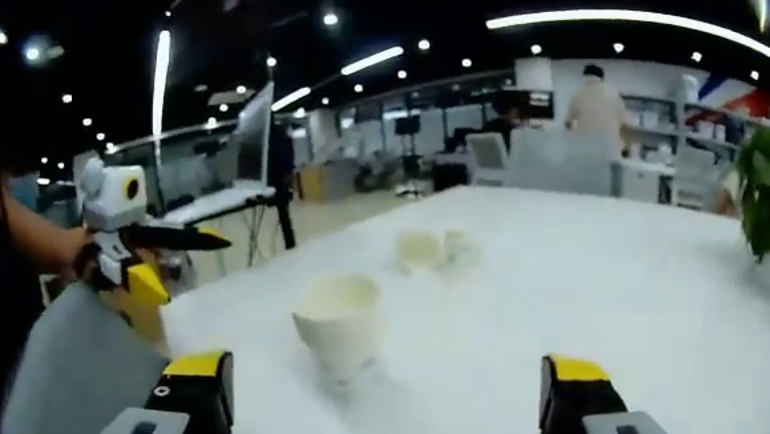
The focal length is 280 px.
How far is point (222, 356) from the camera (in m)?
0.091
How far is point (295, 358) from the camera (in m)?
0.288
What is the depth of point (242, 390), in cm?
23.5
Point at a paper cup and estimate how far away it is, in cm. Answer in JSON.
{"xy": [326, 334], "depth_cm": 18.4}
